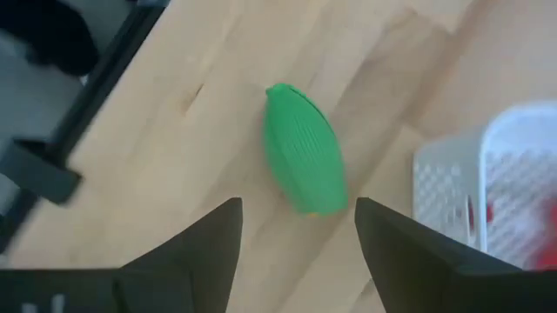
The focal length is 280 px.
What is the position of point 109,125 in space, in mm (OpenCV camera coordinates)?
(-126, -24, 212)

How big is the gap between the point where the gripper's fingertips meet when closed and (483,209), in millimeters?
88

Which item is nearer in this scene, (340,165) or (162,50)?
(340,165)

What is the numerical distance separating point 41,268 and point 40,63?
154 mm

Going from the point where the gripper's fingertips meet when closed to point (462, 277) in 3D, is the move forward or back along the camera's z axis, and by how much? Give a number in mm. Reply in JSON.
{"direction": "back", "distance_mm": 54}

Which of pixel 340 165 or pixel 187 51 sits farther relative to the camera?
pixel 187 51

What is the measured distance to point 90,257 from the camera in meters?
0.211

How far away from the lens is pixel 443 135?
8.57 inches

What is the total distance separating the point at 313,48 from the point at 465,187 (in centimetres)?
14.0

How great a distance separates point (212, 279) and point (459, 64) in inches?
9.45

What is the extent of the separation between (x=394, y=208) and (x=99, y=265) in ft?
0.747

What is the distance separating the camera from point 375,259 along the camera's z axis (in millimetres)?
90

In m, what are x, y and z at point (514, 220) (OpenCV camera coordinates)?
(0.185, 0.048, 0.217)

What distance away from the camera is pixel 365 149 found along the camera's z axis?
216mm

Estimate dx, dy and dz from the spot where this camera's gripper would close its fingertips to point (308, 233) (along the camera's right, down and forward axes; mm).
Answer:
(14, 39, 105)

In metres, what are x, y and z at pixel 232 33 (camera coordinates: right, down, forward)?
(-0.033, -0.095, 0.214)

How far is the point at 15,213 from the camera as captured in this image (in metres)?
0.204

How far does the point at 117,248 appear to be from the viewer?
0.694ft

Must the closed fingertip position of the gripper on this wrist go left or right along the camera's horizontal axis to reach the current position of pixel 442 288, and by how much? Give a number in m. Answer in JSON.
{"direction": "right", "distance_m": 0.025}

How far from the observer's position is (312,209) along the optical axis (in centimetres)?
17.8

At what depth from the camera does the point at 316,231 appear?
8.43 inches

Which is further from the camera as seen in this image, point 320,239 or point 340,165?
point 320,239

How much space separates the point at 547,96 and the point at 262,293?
10.62 inches

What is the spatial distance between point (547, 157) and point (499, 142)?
0.134 ft

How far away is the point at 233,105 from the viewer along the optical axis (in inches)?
8.41
